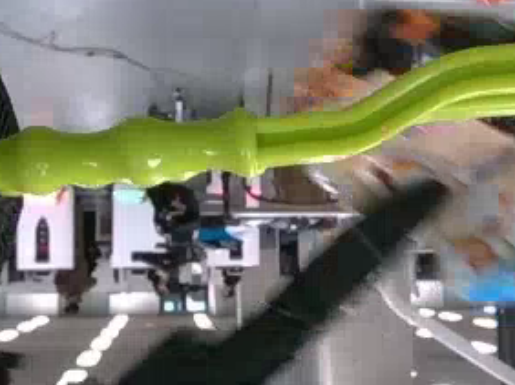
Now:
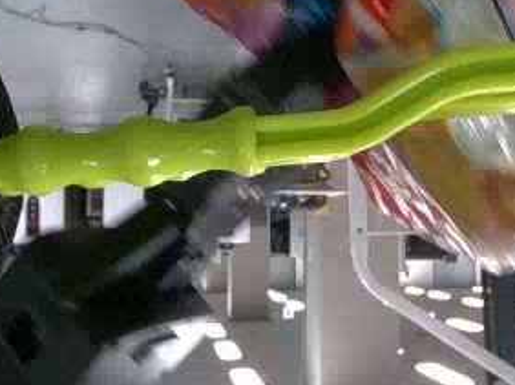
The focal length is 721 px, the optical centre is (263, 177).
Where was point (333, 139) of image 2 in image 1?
moved
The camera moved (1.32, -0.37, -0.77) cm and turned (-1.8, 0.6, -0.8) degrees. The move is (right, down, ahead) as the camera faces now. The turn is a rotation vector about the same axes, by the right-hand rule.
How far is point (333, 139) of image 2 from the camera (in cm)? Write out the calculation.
Same point in image 1: it moved, so can't triangulate
Depth ≈ 14.2 cm
